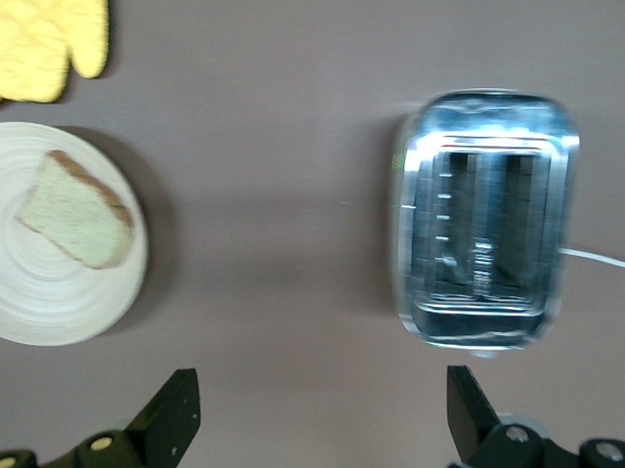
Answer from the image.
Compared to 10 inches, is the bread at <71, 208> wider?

No

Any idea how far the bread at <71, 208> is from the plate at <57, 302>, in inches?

Roughly 5.7 inches

